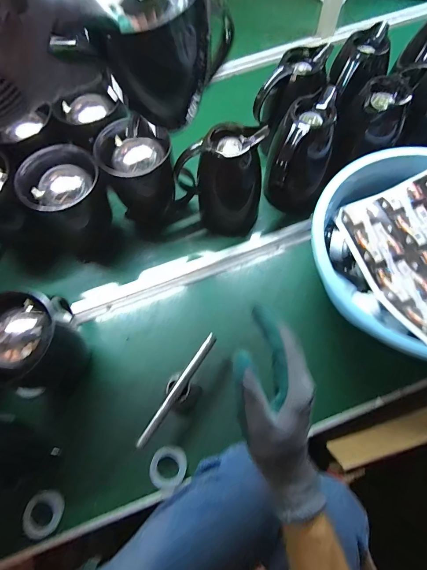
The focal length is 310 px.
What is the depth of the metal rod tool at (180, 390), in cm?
49.8
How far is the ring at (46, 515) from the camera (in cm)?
48.8
